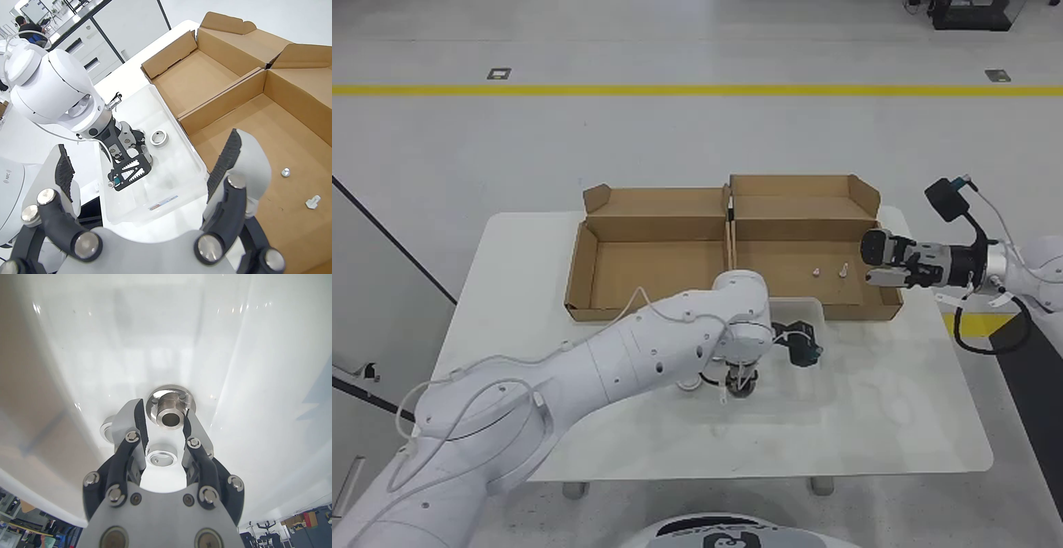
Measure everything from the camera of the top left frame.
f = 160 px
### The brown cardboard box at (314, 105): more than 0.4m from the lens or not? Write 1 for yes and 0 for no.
0

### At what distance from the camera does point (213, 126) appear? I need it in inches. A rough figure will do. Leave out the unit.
16

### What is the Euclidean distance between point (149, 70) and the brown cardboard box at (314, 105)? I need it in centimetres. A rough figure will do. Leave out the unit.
47

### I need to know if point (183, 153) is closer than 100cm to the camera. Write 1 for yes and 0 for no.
1

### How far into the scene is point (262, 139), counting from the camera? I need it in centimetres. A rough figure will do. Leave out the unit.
34

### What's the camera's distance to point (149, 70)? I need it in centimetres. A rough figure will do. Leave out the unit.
58

